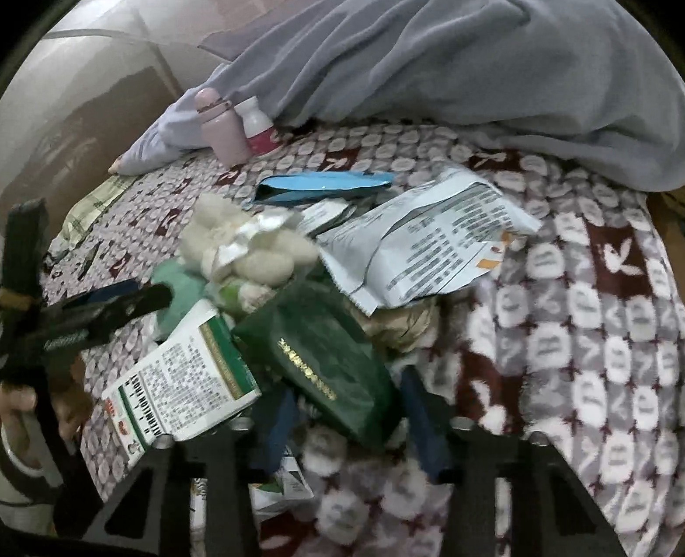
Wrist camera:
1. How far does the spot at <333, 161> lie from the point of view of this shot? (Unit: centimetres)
31.1 cm
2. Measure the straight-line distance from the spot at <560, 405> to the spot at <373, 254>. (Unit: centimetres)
11.4 cm
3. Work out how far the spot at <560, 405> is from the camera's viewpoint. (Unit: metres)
0.081 m
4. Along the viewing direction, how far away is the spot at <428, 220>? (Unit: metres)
0.130 m
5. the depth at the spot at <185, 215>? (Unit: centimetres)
37.5 cm
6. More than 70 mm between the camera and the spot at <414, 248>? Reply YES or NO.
YES
